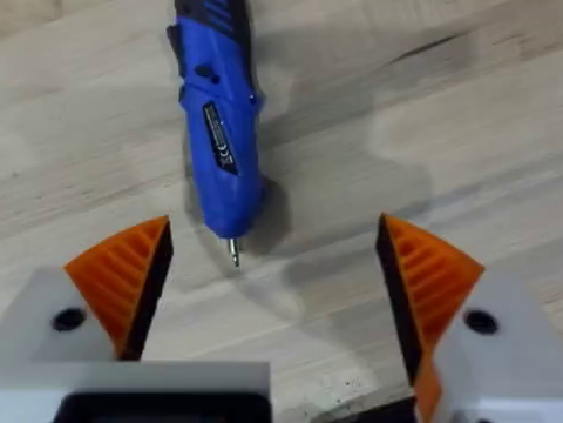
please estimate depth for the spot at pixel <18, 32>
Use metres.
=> 0.300 m.
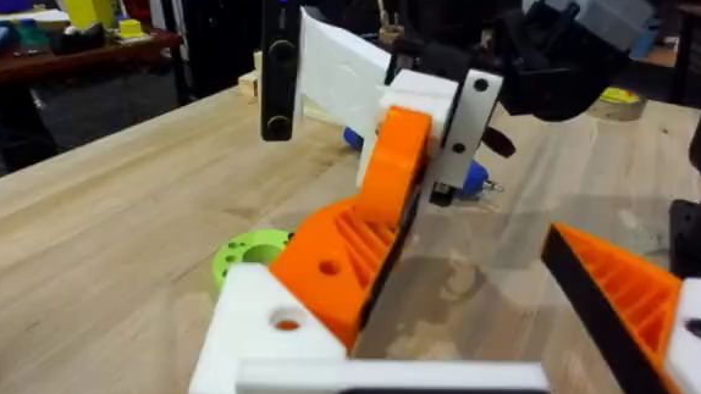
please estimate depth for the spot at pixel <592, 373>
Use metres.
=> 0.332 m.
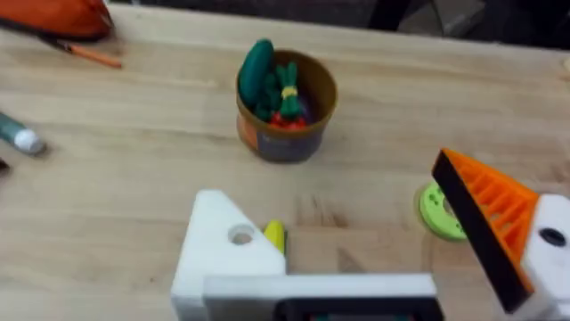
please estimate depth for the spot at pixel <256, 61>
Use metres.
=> 0.475 m.
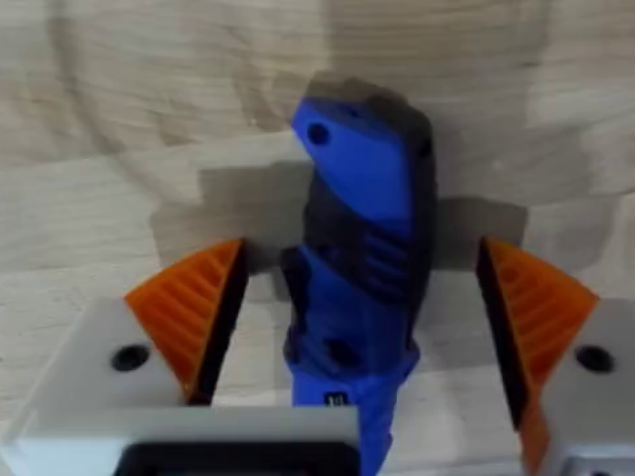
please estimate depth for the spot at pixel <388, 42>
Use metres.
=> 0.156 m.
